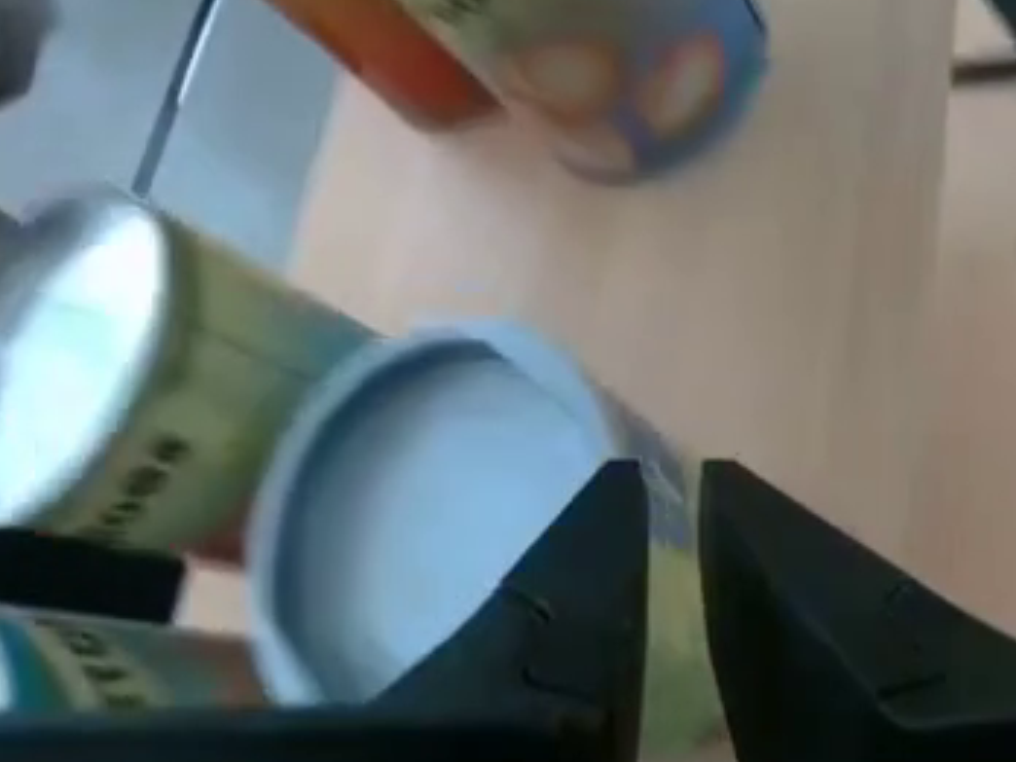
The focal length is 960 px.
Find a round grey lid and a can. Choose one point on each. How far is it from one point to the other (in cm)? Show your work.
Round grey lid: pixel (451, 439), depth: about 13.8 cm
Can: pixel (124, 360), depth: about 15.7 cm
Difference in the image plane: about 5.8 cm
Depth difference = 15.7 - 13.8 = 1.9 cm
Total distance = sqrt(difference in the image plane^2 + depth difference^2) = sqrt(5.8^2 + 1.9^2) = 6.1 cm
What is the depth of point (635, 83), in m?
0.21
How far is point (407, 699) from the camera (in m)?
0.06
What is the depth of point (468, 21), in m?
0.19
